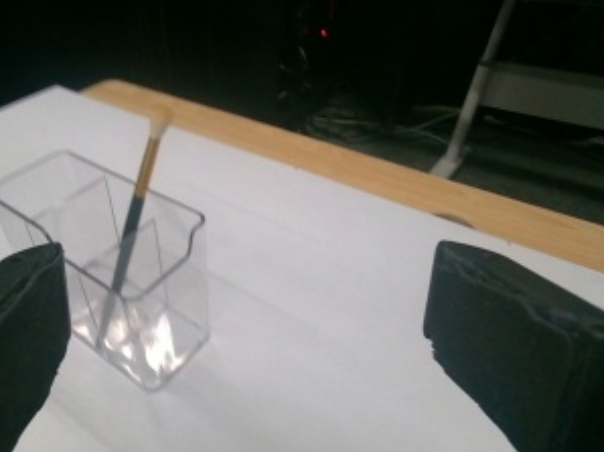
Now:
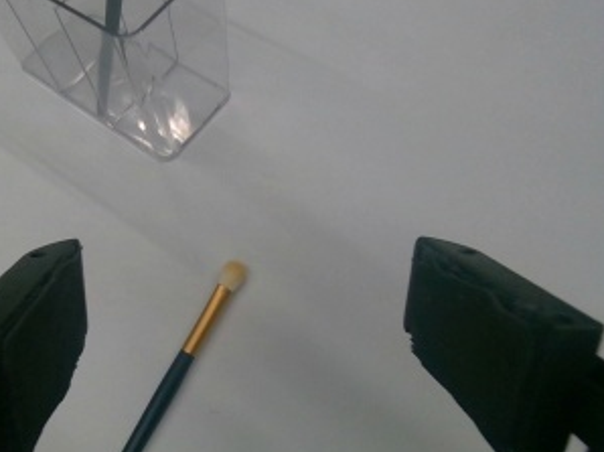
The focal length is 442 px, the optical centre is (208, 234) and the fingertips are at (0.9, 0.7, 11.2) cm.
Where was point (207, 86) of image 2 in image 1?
[191, 326]
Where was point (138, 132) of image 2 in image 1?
[130, 364]
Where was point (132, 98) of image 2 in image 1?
[127, 333]
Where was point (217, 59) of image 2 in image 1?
[200, 305]
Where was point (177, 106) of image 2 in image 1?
[165, 343]
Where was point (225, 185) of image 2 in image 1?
[204, 417]
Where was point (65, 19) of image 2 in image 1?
[84, 280]
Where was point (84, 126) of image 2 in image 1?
[82, 357]
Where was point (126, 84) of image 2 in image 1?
[125, 326]
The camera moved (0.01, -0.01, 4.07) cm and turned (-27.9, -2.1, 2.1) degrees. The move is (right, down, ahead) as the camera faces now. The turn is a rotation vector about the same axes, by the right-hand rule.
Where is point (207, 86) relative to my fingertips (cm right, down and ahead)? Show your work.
Same point in image 1: (191, 326)
Lens distortion: small, but the parallax is too slight for a reliable depth
Estimated depth ≈ 22.4 cm
Right of the camera = (x - centre x) · depth / focal length = (207 - 208) · 22.4 / 442 = -0.1 cm
Down from the camera = (y - centre y) · depth / focal length = (86 - 234) · 22.4 / 442 = -7.5 cm
Offset = (right, down, depth) - fingertips = (-0.1, -7.5, 22.4) - (0.9, 0.7, 11.2) = (-1.0, -8.2, 11.2) cm
Would the fingertips close on that exact spot? no
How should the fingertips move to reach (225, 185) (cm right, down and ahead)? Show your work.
Same point in image 1: (204, 417)
Lens distortion: small
Without the rotation = (204, 417) rotated by (27.9, 2.1, -2.1) degrees = (223, 192)
Parallax in y = 192 - 185 = 7 px, too small to triangulate
Estimated depth ≈ 23.2 cm
Right of the camera = (x - centre x) · depth / focal length = (225 - 208) · 23.2 / 442 = 0.9 cm
Down from the camera = (y - centre y) · depth / focal length = (185 - 234) · 23.2 / 442 = -2.6 cm
Offset = (right, down, depth) - fingertips = (0.9, -2.6, 23.2) - (0.9, 0.7, 11.2) = (0.0, -3.3, 12.0) cm
Would the fingertips close on that exact spot? no
